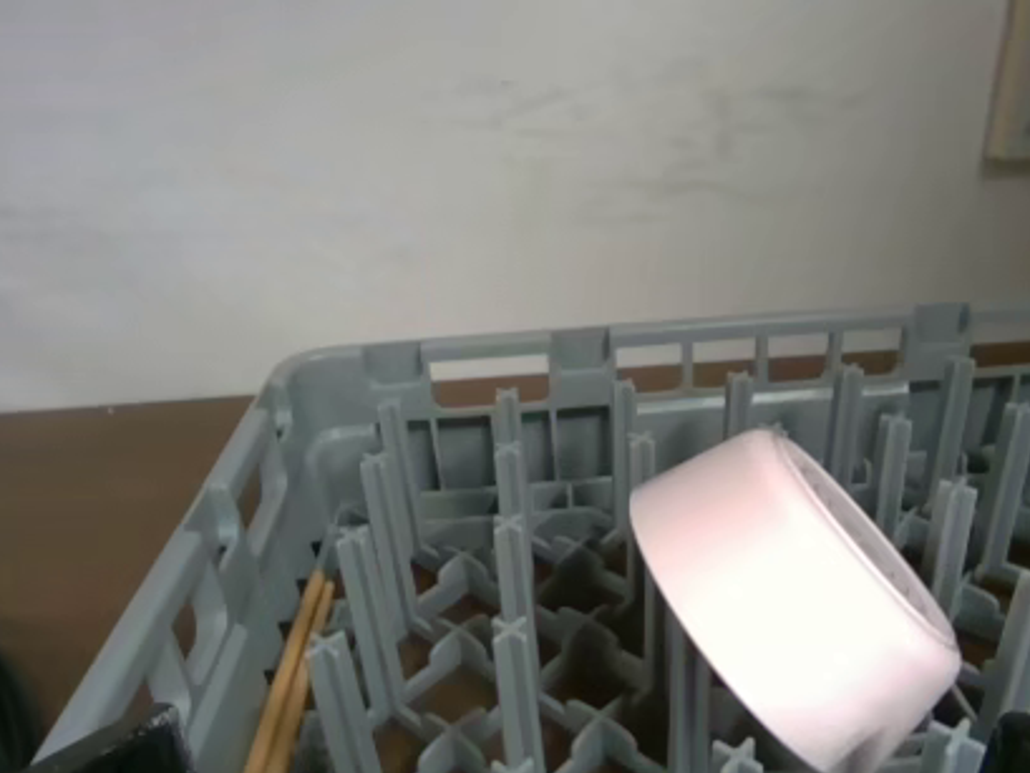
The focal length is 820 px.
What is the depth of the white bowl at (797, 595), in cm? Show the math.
True size: about 10.0 cm
Opposite edges: (684, 464), (906, 731)
Size in pixels = sqrt((906 - 684)^2 + (731 - 464)^2) = 347 px
Depth = focal length * true size / size in pixels = 820 * 10.0 / 347 = 23.6 cm
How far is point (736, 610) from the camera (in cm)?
22.2
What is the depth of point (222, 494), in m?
0.299
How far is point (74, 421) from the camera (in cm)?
60.2
